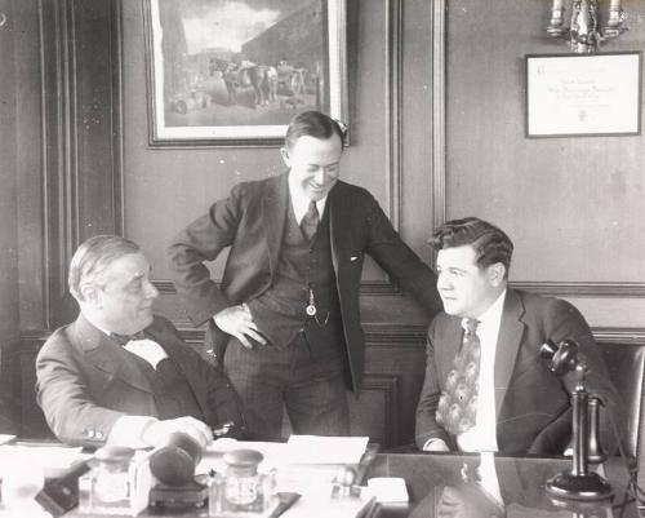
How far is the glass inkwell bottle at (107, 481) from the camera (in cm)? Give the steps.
Edges: (107, 446), (106, 513)
Physical size ≈ 13.2 cm
Apparent size = √((107 - 106)² + (513 - 446)²) = 67 px
Focal length ≈ 970 px
Depth = focal length · physical size / apparent size = 970 · 13.2 / 67 = 191.1 cm
